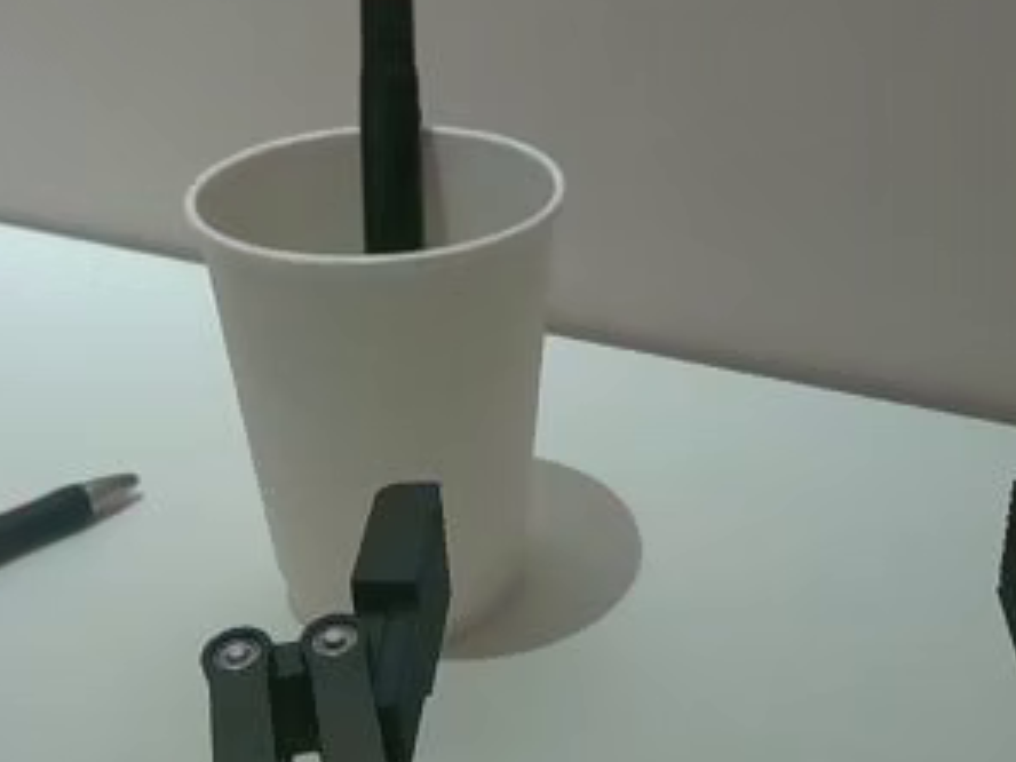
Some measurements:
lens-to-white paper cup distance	11.4 inches
